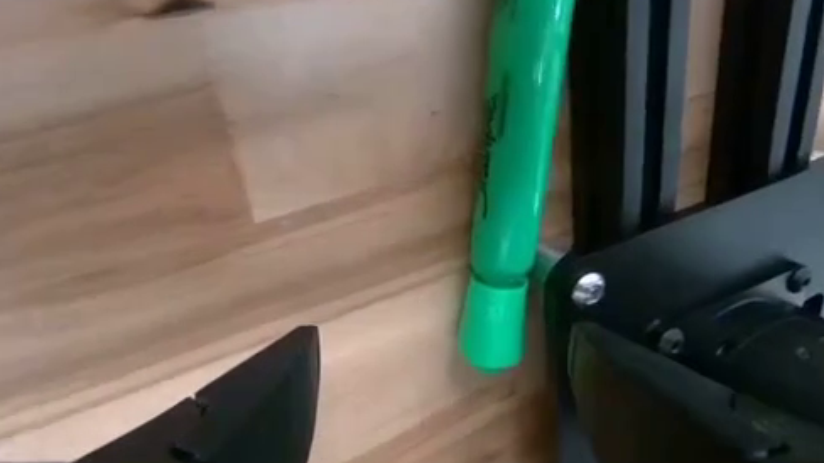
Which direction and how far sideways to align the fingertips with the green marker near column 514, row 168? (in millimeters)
right 17 mm
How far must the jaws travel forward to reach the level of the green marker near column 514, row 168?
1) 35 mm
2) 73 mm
1)
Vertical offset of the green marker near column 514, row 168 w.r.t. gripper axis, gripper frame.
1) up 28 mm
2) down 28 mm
1)
